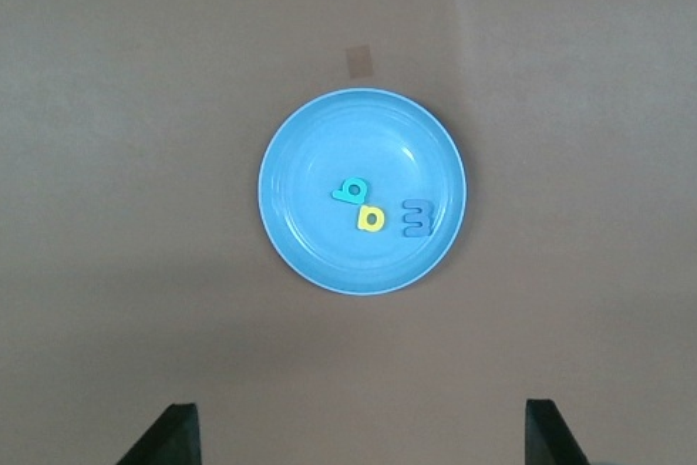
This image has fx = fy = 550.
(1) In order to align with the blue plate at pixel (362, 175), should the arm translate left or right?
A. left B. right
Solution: A.
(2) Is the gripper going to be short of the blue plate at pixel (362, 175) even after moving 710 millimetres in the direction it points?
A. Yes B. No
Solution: B.
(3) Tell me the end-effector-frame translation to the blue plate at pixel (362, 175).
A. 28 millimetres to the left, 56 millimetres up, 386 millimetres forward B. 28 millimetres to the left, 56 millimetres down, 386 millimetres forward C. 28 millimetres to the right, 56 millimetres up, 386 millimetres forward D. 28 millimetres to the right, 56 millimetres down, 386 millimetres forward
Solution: A.
